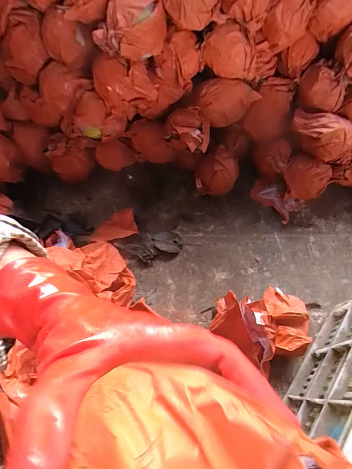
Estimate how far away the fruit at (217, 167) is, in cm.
61.2
